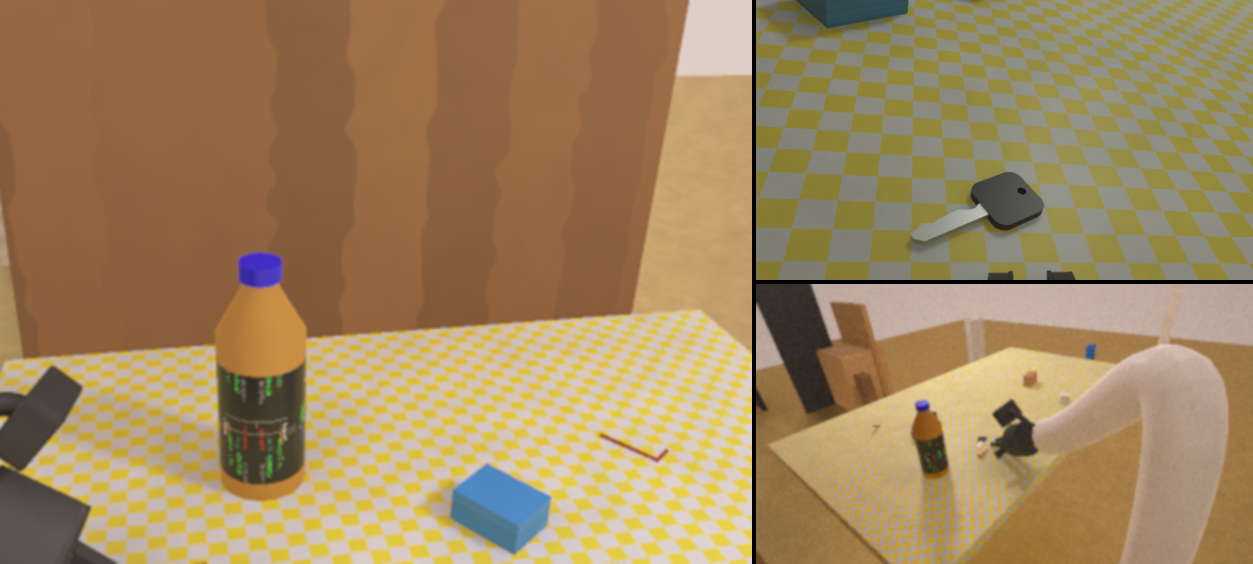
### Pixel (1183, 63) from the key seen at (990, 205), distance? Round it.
Best guess: 0.21 meters.

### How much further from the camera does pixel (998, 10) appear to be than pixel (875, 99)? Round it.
The gap is 0.11 meters.

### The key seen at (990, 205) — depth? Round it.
It's about 0.18 meters away.

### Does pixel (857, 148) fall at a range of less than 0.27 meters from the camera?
Yes.

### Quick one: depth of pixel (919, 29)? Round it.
Close to 0.29 meters.

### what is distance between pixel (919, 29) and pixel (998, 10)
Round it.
Estimated: 0.07 meters.

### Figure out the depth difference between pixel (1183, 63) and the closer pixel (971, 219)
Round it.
Approximately 0.15 meters.

